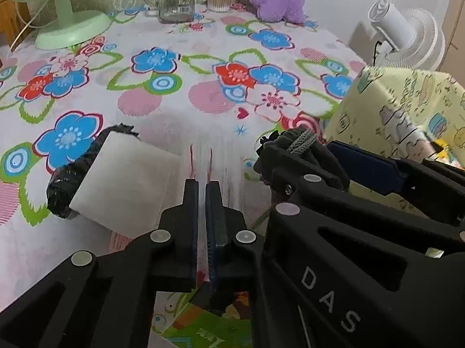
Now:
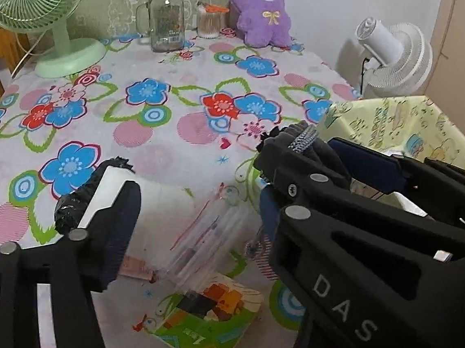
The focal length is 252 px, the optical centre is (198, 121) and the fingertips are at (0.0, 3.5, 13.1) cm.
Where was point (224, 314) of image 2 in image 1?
[247, 309]
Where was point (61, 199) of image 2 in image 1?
[55, 172]
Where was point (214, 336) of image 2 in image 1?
[235, 338]
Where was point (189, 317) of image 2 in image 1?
[204, 314]
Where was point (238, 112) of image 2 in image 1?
[255, 82]
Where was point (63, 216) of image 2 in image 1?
[56, 191]
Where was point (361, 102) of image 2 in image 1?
[392, 69]
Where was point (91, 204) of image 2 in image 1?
[88, 176]
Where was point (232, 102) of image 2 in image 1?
[248, 72]
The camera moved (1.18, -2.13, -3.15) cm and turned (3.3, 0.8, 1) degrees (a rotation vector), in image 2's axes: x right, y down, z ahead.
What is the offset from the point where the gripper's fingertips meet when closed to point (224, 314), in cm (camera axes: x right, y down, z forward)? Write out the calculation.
Match in image 1: (247, 309)
Lens distortion: too large to triangulate
Depth ≈ 14.0 cm
Right of the camera ≈ 1.9 cm
Down from the camera ≈ 13.7 cm
From the fingertips = (right, down, depth) - fingertips = (1.9, 13.7, 14.0) - (0.0, 3.5, 13.1) = (1.9, 10.2, 0.9) cm
Would the fingertips close on that exact spot? no
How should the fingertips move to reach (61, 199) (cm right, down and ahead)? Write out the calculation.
Match in image 1: (55, 172)
Lens distortion: too large to triangulate
Depth ≈ 19.8 cm
Right of the camera ≈ -12.5 cm
Down from the camera ≈ 7.1 cm
From the fingertips = (right, down, depth) - fingertips = (-12.5, 7.1, 19.8) - (0.0, 3.5, 13.1) = (-12.5, 3.6, 6.7) cm
Would the fingertips close on that exact spot? no
